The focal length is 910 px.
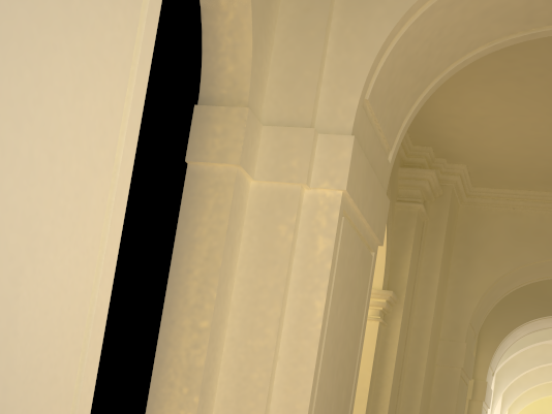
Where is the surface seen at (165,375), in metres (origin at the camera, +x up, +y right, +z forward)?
(-1.20, -0.80, 6.53)

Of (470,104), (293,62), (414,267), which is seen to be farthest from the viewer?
(414,267)

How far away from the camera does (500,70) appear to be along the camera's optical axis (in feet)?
37.4

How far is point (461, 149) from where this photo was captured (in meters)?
13.9

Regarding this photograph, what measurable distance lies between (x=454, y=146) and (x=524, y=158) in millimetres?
1074

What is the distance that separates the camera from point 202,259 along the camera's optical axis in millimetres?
6738

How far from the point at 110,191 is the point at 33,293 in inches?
26.7

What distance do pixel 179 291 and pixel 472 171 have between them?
354 inches

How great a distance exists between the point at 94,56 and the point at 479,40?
5.31 m

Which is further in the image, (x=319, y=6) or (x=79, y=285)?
(x=319, y=6)

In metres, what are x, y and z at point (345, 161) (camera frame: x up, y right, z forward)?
(0.33, 0.53, 7.04)

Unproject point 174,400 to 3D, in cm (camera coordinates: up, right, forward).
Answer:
(-137, -74, 645)

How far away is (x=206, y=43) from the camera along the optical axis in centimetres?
717

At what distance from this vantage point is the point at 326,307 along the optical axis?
680 centimetres

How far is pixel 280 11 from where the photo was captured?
753 cm

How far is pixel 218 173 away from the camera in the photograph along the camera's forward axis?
691 cm

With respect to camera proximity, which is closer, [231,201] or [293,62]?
[231,201]

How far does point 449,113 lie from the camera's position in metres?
12.8

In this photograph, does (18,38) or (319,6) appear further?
(319,6)

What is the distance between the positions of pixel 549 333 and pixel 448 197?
35.5ft

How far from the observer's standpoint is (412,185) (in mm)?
13961

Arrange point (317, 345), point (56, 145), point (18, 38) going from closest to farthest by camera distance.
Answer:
point (18, 38) < point (56, 145) < point (317, 345)

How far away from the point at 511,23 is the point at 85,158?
5.50m
